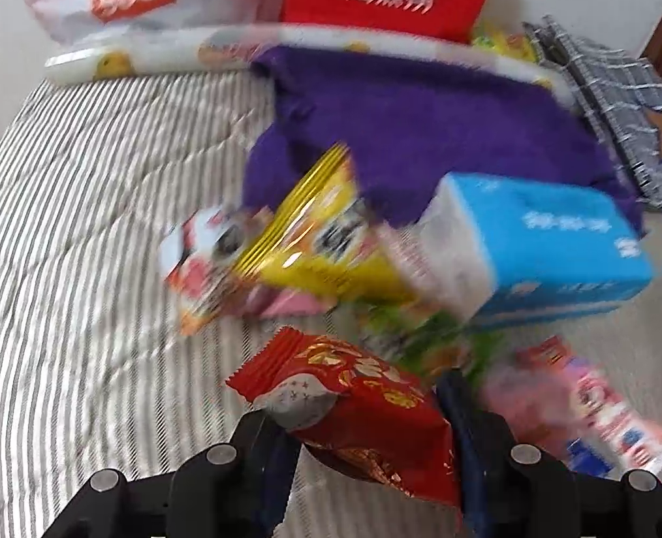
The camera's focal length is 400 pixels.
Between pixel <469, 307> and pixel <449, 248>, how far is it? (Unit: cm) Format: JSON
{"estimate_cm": 4.0}
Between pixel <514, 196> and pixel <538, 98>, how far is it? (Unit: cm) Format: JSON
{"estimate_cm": 27.4}
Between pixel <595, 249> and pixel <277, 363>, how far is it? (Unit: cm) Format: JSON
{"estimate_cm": 21.5}
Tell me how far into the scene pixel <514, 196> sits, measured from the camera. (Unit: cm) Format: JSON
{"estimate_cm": 22.8}
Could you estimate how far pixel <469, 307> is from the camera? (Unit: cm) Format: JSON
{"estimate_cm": 21.5}
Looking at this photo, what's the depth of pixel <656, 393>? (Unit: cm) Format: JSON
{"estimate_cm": 22.6}
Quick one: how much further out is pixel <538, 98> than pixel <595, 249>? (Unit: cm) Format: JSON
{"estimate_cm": 18.8}
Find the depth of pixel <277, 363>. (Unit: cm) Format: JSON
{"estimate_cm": 11.4}
